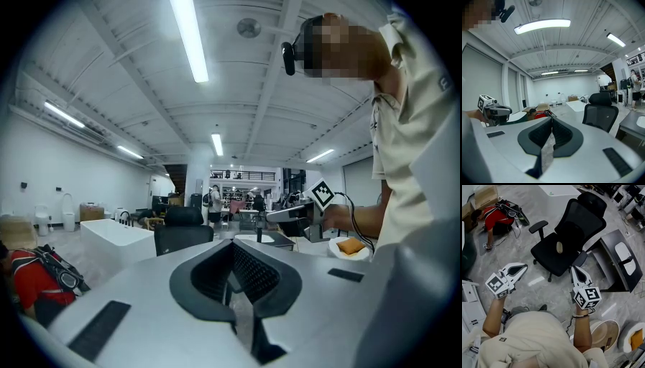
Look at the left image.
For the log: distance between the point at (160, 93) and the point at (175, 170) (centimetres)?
approx. 402.5 centimetres
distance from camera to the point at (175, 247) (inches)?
approx. 31.7 inches
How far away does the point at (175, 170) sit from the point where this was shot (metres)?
approx. 5.014 metres
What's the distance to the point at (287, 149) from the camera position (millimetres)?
approx. 3395 millimetres
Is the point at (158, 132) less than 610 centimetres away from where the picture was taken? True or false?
true
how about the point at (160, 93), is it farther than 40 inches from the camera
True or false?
true
